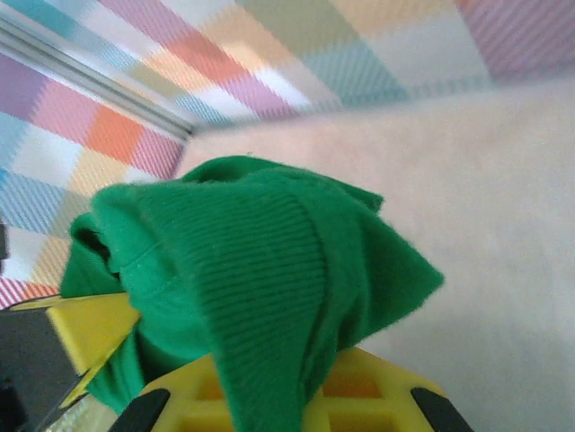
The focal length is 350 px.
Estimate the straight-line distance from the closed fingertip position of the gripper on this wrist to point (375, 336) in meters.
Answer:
0.237

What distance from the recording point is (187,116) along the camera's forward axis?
0.710m

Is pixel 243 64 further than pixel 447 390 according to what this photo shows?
Yes

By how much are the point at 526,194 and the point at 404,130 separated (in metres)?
0.131

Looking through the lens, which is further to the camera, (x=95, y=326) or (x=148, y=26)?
(x=148, y=26)

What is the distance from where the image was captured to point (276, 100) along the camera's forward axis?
503mm

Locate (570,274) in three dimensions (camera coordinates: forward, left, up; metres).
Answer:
(0.226, -0.185, -0.037)

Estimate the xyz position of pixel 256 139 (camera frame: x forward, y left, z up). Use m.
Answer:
(0.538, 0.041, 0.119)

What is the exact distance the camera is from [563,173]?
0.245 meters

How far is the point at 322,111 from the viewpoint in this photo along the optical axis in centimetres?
46.1

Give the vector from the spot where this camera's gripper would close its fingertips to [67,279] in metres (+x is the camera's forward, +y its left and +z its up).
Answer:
(0.096, 0.118, 0.002)

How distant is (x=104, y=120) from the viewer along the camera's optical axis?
67.0 centimetres

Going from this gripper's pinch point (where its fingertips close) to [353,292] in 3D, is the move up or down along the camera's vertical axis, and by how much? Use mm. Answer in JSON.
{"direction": "up", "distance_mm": 21}

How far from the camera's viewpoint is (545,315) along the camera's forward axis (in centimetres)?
22.8

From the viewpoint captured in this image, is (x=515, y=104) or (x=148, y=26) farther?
(x=148, y=26)

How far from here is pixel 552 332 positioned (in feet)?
0.731

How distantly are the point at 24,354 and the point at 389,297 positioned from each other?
0.568ft

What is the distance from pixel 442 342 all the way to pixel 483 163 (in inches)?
5.77

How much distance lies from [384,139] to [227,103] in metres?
0.306

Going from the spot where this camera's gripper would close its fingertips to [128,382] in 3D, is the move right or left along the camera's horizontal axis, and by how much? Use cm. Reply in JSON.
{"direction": "left", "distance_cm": 8.0}

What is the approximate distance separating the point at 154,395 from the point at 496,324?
0.256m

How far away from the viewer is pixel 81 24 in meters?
0.476

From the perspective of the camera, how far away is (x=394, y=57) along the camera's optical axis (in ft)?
1.091

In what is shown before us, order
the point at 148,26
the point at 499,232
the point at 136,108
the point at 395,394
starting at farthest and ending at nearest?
the point at 136,108
the point at 148,26
the point at 499,232
the point at 395,394

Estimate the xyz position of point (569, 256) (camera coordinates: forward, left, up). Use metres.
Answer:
(0.229, -0.187, -0.025)

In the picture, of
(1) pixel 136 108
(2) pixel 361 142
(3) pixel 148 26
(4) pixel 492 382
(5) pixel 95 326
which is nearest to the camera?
(5) pixel 95 326

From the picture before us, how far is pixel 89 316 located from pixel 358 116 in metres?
0.335
